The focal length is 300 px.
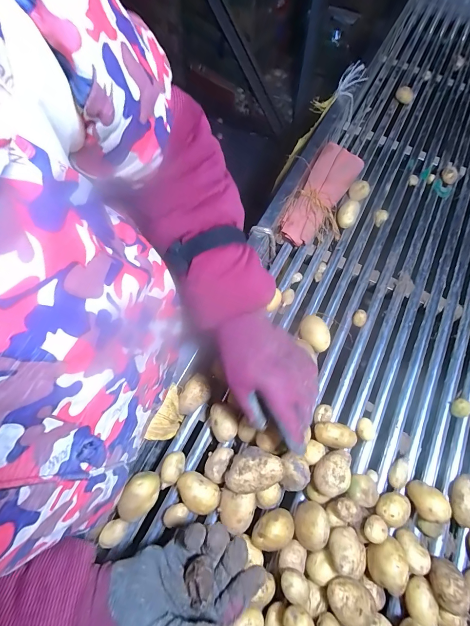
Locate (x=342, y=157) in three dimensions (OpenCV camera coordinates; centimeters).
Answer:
(21.7, -30.5, 56.5)

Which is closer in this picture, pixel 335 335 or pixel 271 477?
pixel 271 477

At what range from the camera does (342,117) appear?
0.654 metres

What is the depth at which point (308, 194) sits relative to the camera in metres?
0.540

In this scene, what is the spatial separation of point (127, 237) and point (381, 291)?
41.9 centimetres

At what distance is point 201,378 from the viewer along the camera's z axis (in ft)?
1.446

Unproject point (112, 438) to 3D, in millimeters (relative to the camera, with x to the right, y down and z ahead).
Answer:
(-88, 94, 247)

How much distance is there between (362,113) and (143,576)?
0.905 m

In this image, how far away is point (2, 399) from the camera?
14.9cm

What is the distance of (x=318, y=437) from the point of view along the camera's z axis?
1.311 feet

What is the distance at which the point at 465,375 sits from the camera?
440 mm

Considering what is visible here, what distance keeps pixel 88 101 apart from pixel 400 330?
48.9 centimetres

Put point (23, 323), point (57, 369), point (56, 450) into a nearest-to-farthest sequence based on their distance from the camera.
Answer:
1. point (23, 323)
2. point (57, 369)
3. point (56, 450)

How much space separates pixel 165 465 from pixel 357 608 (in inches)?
10.47

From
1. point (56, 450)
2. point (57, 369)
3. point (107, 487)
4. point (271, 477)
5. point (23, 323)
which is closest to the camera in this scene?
point (23, 323)

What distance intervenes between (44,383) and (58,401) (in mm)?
18

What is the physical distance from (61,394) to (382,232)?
1.835ft

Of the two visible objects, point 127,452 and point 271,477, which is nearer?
point 127,452

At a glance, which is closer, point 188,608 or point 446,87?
point 188,608

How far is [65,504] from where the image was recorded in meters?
0.220

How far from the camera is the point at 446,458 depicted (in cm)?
40.0

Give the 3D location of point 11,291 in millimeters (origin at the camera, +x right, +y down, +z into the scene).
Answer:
(-88, -9, 137)

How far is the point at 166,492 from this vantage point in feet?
1.374
